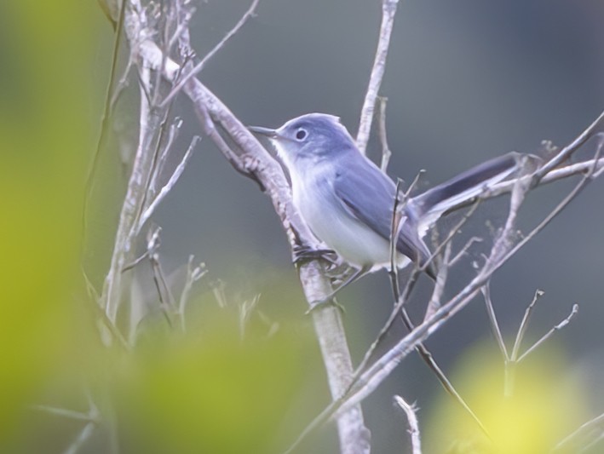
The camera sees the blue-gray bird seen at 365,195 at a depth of 38.8 cm.
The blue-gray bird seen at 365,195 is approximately 4.2 cm in width.
